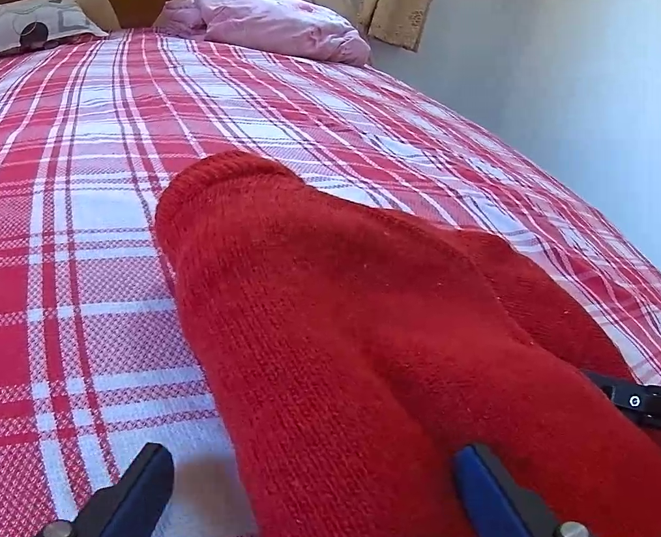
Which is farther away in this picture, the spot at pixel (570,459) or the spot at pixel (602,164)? spot at pixel (602,164)
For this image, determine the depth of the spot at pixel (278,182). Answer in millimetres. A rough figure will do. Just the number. 154
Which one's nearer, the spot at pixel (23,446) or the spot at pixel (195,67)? spot at pixel (23,446)
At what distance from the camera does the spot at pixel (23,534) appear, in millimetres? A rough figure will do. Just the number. 72
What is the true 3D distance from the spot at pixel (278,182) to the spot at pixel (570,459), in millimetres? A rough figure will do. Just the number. 141
